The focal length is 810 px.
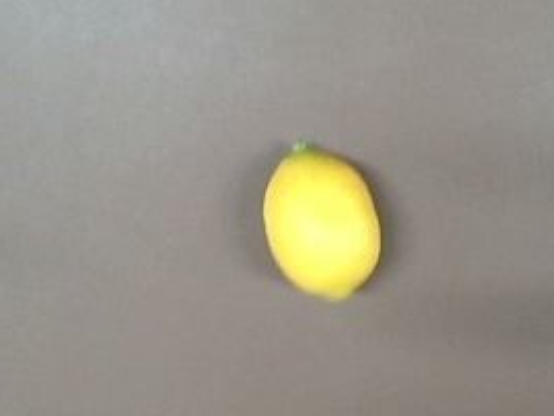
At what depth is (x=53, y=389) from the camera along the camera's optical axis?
1.729 feet

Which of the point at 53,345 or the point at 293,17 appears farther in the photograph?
the point at 53,345

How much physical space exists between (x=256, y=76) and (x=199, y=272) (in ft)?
0.410

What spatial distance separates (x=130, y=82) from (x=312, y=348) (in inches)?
7.71

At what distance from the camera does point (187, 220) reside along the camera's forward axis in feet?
1.648

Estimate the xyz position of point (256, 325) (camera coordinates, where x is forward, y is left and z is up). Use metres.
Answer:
(0.507, 0.012, -0.073)

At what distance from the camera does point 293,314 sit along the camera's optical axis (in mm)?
503

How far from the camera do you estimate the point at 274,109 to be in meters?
0.487

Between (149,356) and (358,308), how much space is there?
13.6 cm

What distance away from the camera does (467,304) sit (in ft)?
1.611

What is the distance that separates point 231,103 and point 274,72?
0.106 ft

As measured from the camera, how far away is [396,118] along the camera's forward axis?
48.0 centimetres

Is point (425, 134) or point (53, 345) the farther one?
point (53, 345)

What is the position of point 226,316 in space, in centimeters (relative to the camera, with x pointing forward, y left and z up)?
(50.8, 3.1, -6.8)

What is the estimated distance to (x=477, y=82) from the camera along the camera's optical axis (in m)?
0.472

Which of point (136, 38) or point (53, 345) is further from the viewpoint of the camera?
point (53, 345)

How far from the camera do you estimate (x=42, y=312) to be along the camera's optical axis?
0.520 metres

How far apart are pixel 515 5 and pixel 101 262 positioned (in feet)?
0.961

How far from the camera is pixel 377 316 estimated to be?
498 mm

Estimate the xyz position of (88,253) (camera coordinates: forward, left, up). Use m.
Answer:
(0.512, 0.116, -0.029)

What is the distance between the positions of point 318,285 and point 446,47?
15.8 centimetres
